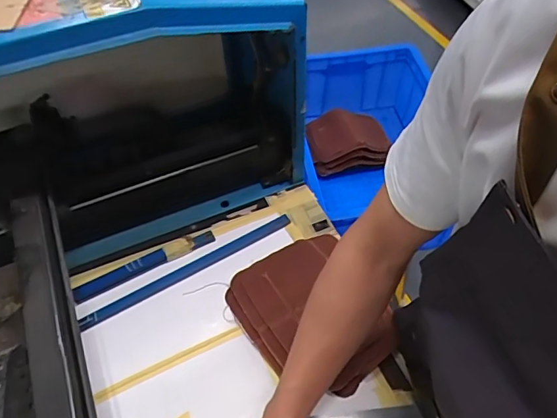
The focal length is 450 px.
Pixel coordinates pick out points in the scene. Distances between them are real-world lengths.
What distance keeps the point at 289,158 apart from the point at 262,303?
275mm

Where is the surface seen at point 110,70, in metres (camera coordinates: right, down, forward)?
(-0.261, -0.216, 0.708)

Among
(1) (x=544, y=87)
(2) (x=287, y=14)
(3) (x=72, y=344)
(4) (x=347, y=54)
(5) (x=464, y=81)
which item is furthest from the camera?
(4) (x=347, y=54)

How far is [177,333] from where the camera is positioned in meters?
0.651

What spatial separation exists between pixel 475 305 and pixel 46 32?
46.8 cm

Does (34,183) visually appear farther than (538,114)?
Yes

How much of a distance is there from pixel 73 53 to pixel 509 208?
0.439m

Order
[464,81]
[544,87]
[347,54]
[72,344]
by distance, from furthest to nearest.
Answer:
[347,54] > [72,344] > [464,81] > [544,87]

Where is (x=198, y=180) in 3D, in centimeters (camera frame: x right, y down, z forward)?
(-13.2, -4.8, 74.9)

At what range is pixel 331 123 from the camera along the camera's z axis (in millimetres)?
1144

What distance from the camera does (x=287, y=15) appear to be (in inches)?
21.92

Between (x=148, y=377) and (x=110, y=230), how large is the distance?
0.818 feet

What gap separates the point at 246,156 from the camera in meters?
0.760

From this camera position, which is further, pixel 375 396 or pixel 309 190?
pixel 309 190

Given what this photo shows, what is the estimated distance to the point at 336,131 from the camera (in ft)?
3.685

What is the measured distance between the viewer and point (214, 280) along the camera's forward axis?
0.702 metres

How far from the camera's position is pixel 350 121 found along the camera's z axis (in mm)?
1150

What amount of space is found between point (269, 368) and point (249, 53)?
0.496 metres

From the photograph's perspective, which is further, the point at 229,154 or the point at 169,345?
the point at 229,154

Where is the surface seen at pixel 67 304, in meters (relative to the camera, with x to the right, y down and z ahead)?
(-0.246, 0.111, 0.532)

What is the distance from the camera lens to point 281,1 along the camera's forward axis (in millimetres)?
555

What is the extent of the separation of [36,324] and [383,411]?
1.415 feet

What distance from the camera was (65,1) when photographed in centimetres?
48.6
